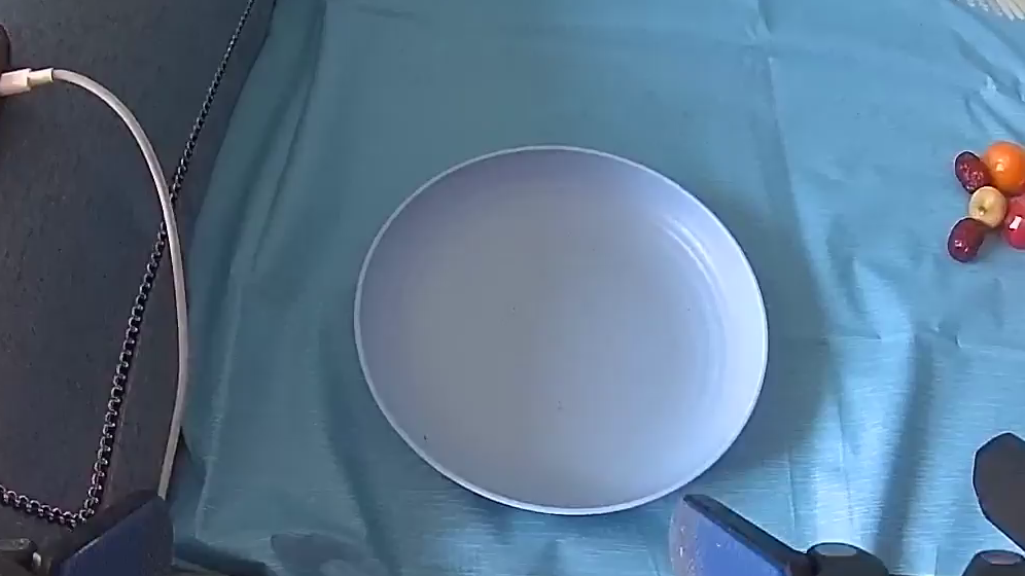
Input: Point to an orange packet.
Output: not visible
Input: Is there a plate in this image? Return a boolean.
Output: true
